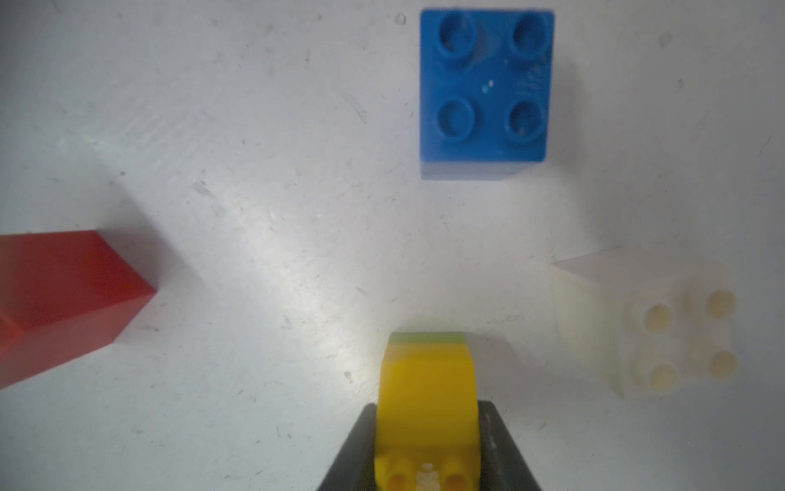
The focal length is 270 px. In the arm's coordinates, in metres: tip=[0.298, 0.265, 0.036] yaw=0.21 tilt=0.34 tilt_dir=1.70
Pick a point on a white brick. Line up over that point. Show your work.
White brick: at (645, 323)
Where the gripper would land: (414, 410)
Offset right in the picture ≈ 0.060 m
Offset up in the picture ≈ 0.036 m
Picture right, in the arm's axes = (cos(yaw), sin(yaw)) = (cos(0.21), sin(0.21)) = (0.978, 0.208)
Picture up, in the arm's axes = (-sin(yaw), cos(yaw)) = (-0.208, 0.978)
Move = offset right × picture right + offset up × picture up = 0.060 × (0.978, 0.208) + 0.036 × (-0.208, 0.978) = (0.051, 0.048) m
New position = tip + move = (0.298, 0.265) + (0.051, 0.048) = (0.349, 0.313) m
Length of the move = √(0.051² + 0.048²) = 0.070 m
Lined up to begin with (within 0.02 m)? 0.070 ≥ 0.02, so no
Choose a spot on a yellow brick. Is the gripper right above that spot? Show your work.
Yellow brick: at (426, 382)
Where the gripper would land: (414, 410)
Offset right in the picture ≈ 0.003 m
Offset up in the picture ≈ 0.015 m
Picture right, in the arm's axes = (cos(yaw), sin(yaw)) = (cos(0.21), sin(0.21)) = (0.978, 0.208)
Picture up, in the arm's axes = (-sin(yaw), cos(yaw)) = (-0.208, 0.978)
Move = offset right × picture right + offset up × picture up = 0.003 × (0.978, 0.208) + 0.015 × (-0.208, 0.978) = (0.000, 0.015) m
New position = tip + move = (0.298, 0.265) + (0.000, 0.015) = (0.298, 0.280) m
Length of the move = √(0.000² + 0.015²) = 0.015 m
Lined up (within 0.02 m)? 0.015 < 0.02, so yes
